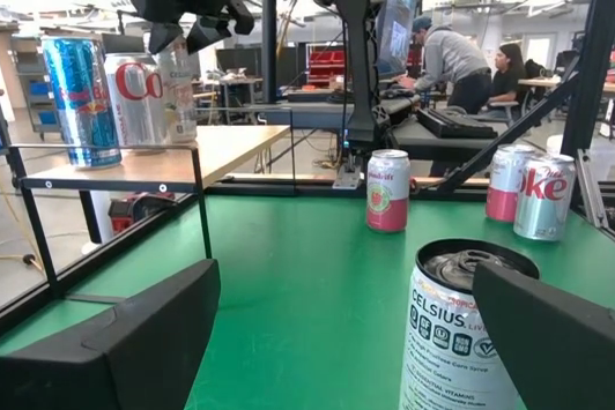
After turning the image a quarter turn clockwise, would the pink can at (512, 155) sit above or below the blue Red Bull can at (73, 53)? Answer: below
Turn this picture upside down. Is the pink can at (512, 155) then on the left or right of the blue Red Bull can at (73, 53)? Answer: left
Suppose you skip the blue Red Bull can at (73, 53) except when it is farther from the camera than the pink can at (512, 155). Do you skip the blue Red Bull can at (73, 53)? Answer: yes
Would nudging the camera rightward bring the Diet Coke can at (546, 192) closer to the middle of the view? Answer: yes
